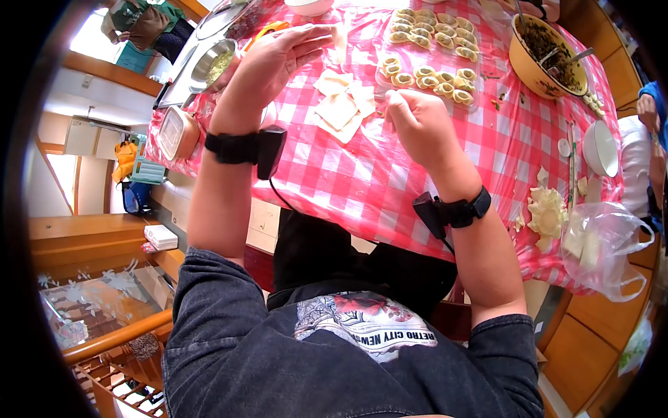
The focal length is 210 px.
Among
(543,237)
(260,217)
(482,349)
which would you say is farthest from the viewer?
(260,217)

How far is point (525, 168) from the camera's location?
300 mm

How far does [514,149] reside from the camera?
30.2cm

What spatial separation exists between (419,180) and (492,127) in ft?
0.58

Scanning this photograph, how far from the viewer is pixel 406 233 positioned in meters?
0.34

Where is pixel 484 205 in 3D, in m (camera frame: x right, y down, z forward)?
(0.165, -0.003, 0.239)

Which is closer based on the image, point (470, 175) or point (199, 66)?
point (470, 175)

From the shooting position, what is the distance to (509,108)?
29.9 centimetres

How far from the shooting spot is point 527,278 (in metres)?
0.30

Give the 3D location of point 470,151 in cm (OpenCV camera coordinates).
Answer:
(19.7, -9.6, 31.9)

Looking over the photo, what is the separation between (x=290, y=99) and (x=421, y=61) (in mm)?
270

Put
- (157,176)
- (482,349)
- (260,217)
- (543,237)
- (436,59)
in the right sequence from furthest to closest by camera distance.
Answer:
(157,176) → (260,217) → (436,59) → (543,237) → (482,349)

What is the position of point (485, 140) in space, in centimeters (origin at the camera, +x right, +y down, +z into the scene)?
(22.9, -11.9, 31.2)

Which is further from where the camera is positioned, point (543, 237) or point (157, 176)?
point (157, 176)

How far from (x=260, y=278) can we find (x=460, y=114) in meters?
0.75

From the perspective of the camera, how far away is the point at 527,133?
29.6 centimetres

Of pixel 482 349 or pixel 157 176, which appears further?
pixel 157 176

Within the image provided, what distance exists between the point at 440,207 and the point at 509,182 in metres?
0.16

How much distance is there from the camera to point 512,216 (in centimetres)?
30.8

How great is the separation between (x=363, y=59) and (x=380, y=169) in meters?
0.23

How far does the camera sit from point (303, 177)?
37.3cm

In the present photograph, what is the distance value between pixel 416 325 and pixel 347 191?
0.24m

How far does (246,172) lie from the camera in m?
0.26
